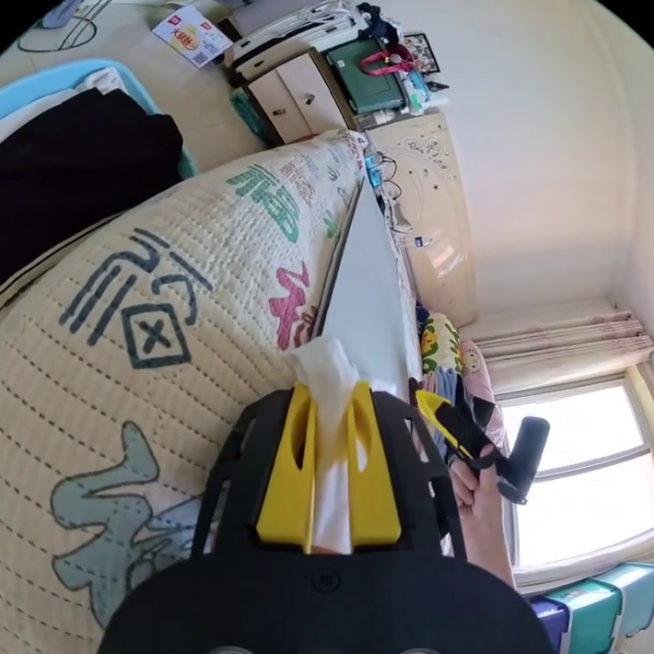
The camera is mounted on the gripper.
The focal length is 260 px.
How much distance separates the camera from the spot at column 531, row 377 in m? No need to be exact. about 1.79 m
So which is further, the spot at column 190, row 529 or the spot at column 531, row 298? the spot at column 531, row 298
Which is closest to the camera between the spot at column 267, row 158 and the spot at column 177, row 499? the spot at column 177, row 499
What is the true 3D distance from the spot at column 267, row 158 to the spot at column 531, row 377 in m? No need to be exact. about 2.44 m
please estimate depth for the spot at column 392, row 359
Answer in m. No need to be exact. about 0.57 m
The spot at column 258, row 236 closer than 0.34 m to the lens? yes
